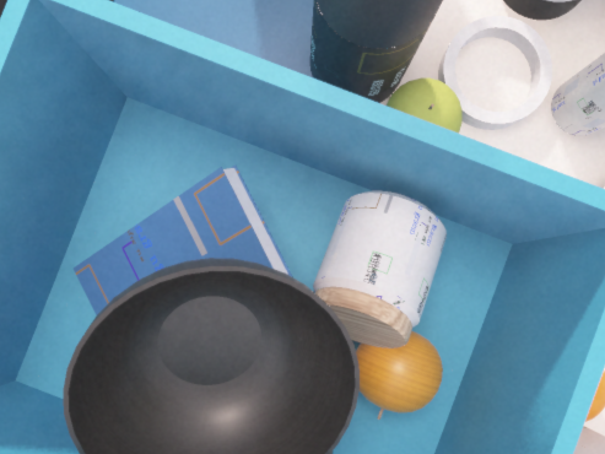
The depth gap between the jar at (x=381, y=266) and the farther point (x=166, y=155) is 0.127 m.
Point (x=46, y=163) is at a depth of 0.488 m.
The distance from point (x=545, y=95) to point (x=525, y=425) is 0.306 m.
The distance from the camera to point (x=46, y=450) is 0.451 m.
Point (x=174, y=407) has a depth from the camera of 0.467 m.
